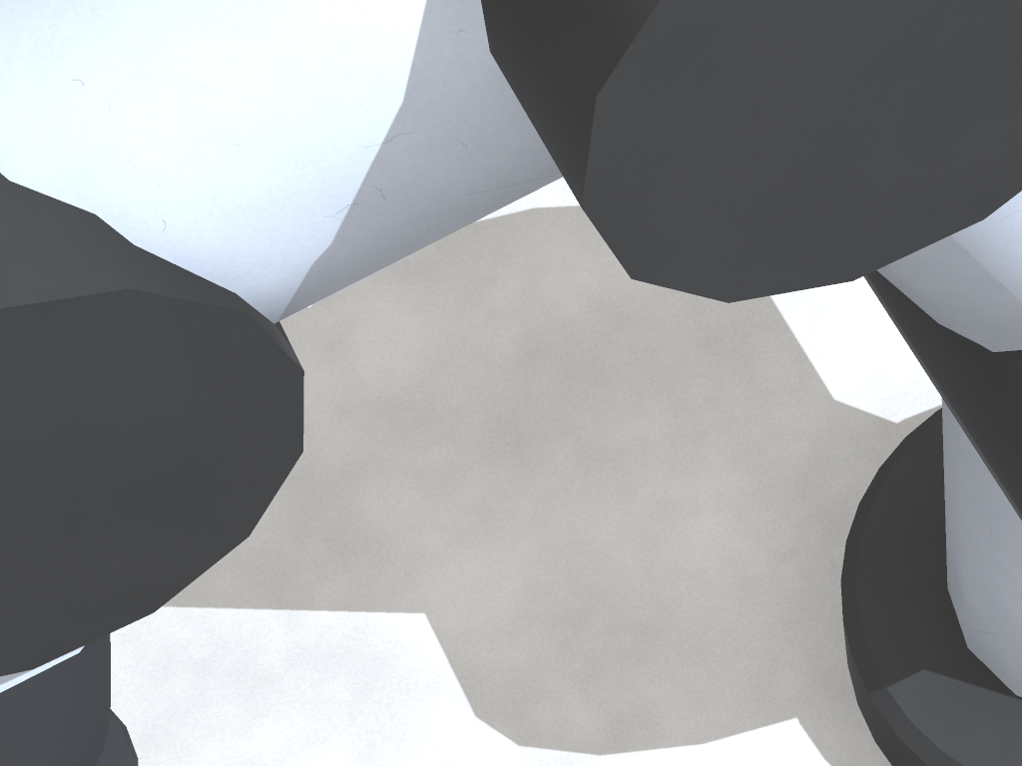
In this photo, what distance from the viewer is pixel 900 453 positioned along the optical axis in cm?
71.7

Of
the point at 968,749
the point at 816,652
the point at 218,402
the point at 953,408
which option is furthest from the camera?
the point at 816,652

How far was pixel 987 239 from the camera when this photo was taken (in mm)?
460

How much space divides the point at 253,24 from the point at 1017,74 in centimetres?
10.7

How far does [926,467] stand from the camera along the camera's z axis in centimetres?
71.3

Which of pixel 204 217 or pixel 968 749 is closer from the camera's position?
pixel 204 217

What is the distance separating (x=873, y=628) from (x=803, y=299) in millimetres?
125

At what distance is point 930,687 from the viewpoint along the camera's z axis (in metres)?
0.68

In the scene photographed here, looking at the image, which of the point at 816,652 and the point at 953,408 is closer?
the point at 953,408

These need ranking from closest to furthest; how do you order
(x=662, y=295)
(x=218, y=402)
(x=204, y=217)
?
(x=204, y=217) → (x=218, y=402) → (x=662, y=295)

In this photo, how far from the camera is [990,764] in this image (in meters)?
0.67

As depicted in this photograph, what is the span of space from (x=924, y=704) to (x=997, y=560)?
6.7 cm

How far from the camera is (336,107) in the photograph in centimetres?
39.0

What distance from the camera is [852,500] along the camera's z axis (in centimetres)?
75.0

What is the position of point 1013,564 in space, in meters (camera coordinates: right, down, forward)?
(0.112, 0.040, 0.619)

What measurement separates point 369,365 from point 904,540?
0.569ft

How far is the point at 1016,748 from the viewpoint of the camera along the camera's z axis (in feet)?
2.20

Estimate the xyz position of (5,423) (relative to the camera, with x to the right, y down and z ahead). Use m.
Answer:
(-0.074, 0.006, 0.409)

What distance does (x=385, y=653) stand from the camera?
2.454ft

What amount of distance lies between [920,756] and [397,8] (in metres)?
0.35

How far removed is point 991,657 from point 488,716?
13.8 cm

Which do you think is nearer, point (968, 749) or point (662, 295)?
point (968, 749)

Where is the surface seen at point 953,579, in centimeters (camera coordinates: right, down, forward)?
(10.8, 4.8, 67.8)
